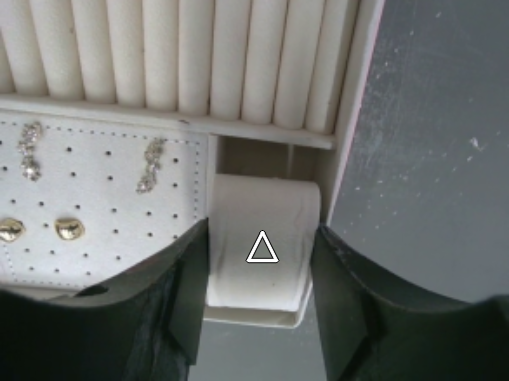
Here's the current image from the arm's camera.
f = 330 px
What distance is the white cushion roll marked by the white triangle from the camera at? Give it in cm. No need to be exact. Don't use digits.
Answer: thirteen centimetres
